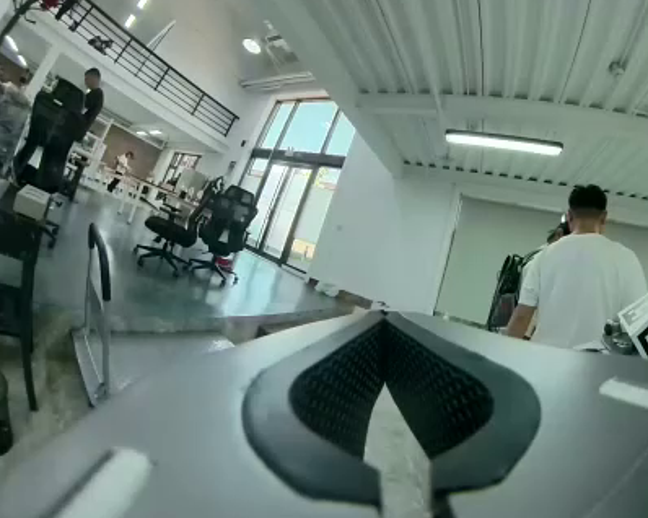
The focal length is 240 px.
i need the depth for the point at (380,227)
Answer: 420 centimeters.
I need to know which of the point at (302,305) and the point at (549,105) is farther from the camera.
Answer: The point at (302,305).
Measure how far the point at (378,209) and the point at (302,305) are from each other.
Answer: 214 centimeters.
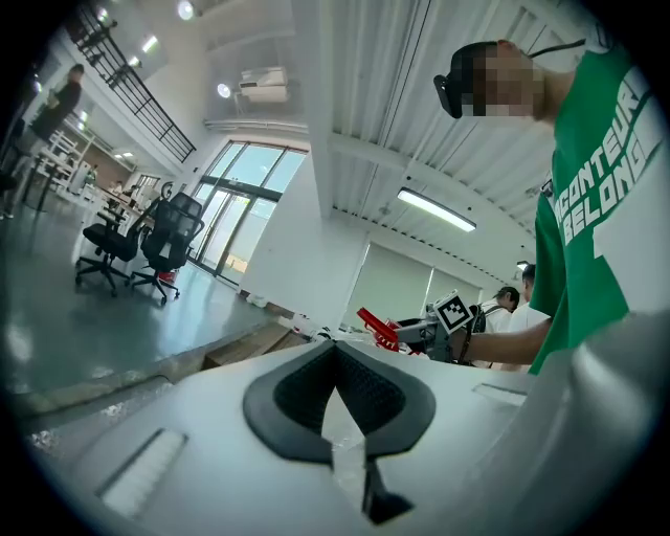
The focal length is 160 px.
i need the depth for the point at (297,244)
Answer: 344 centimeters.
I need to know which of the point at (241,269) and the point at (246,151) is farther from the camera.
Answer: The point at (246,151).
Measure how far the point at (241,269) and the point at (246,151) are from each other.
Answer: 410 centimeters.
